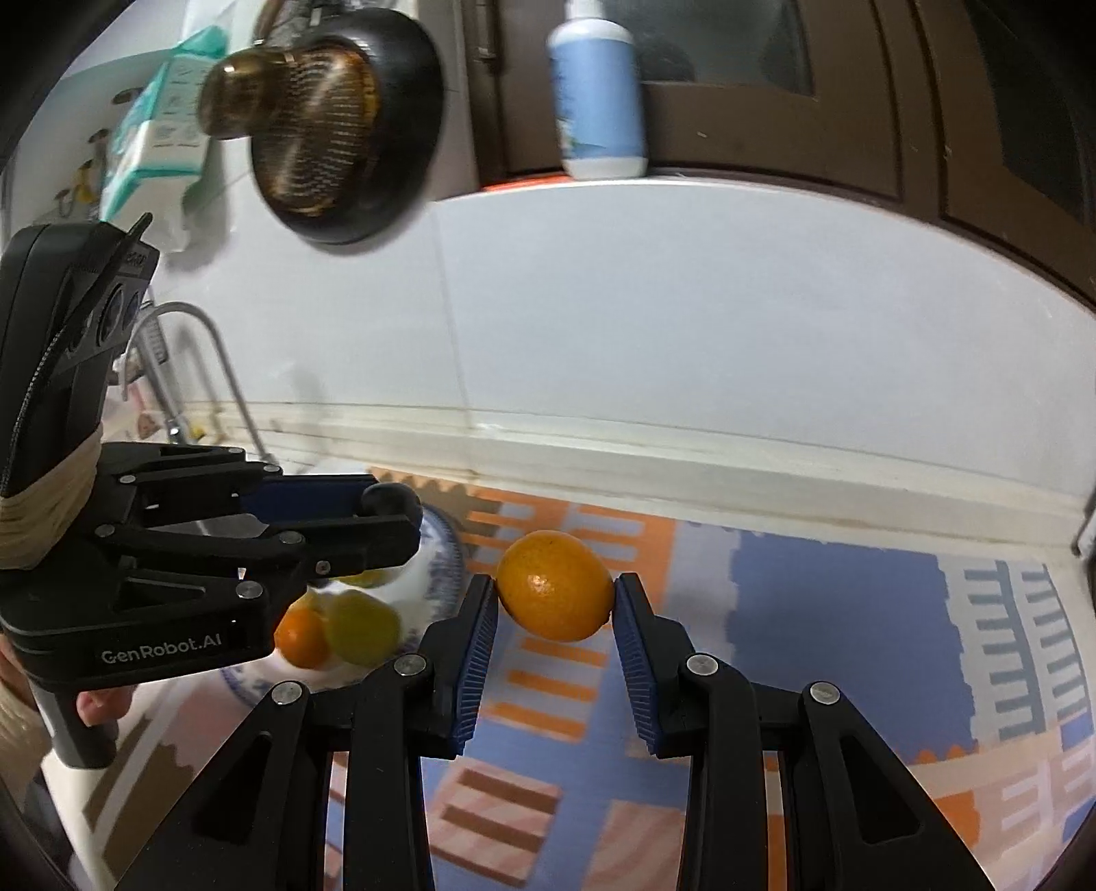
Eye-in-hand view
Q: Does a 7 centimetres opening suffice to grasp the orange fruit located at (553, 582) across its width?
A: Yes
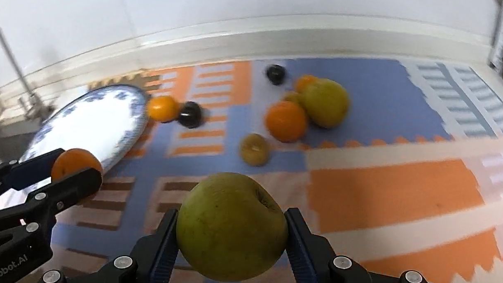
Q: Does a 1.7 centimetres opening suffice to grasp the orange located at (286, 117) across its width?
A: No
